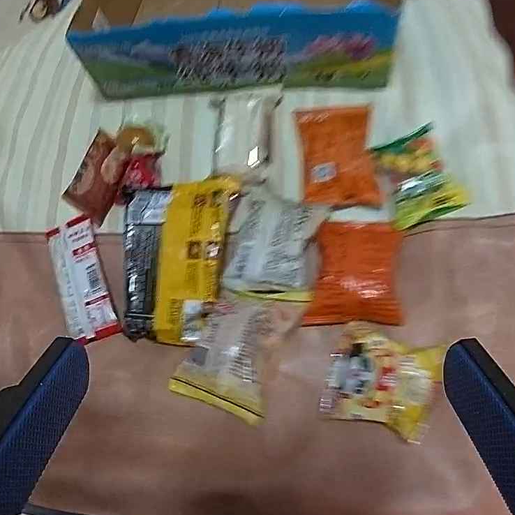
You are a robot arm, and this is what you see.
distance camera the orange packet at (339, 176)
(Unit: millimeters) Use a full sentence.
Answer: Looking through the camera, the orange packet at (339, 176) is about 397 millimeters away.
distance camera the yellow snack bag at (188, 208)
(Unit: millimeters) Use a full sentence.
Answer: Looking through the camera, the yellow snack bag at (188, 208) is about 401 millimeters away.
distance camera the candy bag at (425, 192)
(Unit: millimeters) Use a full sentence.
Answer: Looking through the camera, the candy bag at (425, 192) is about 371 millimeters away.
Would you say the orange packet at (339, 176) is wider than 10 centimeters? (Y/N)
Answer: N
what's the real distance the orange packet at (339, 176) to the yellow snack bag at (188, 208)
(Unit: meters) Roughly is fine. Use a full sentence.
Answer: The Euclidean distance from the orange packet at (339, 176) to the yellow snack bag at (188, 208) measures 0.14 meters.
